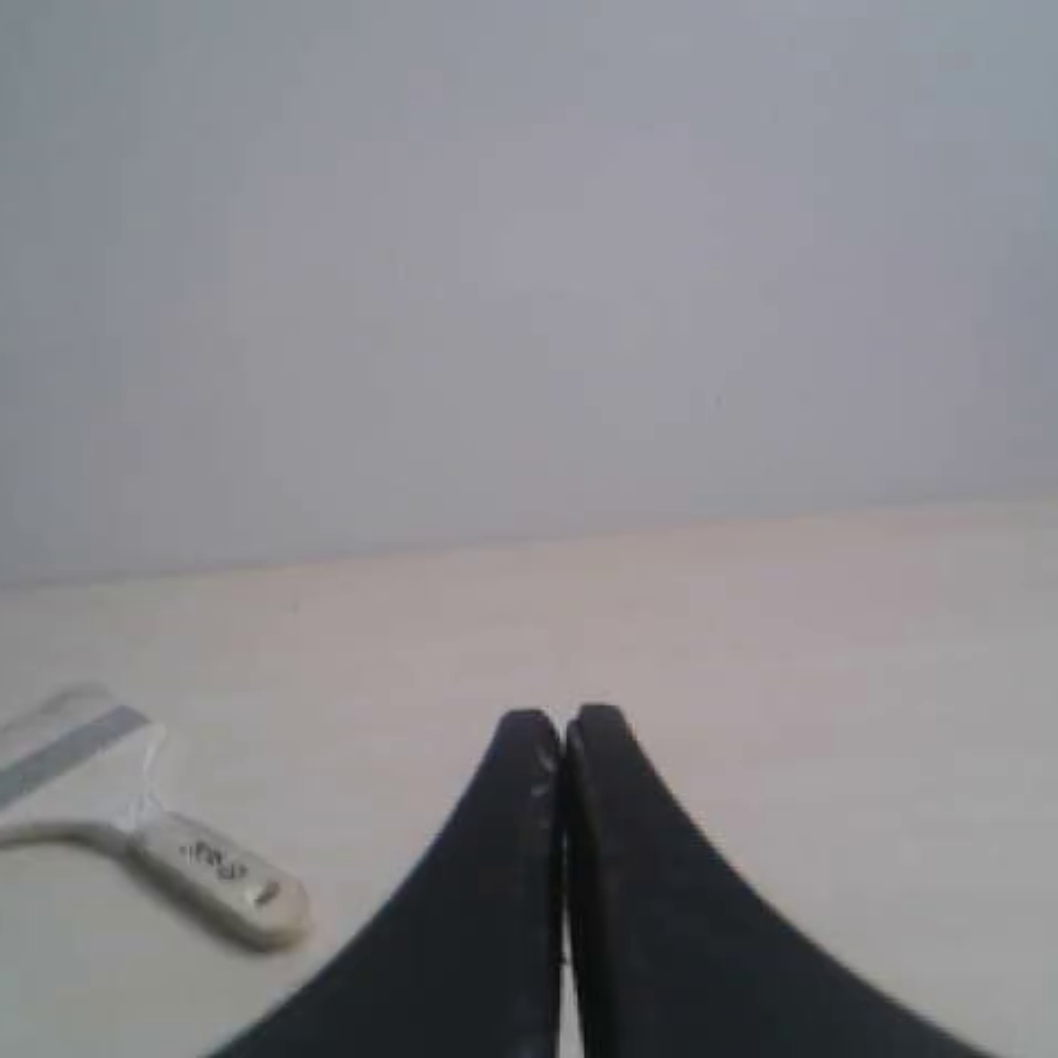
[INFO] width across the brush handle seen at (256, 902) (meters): 0.030
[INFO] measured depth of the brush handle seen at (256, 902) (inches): 16.9
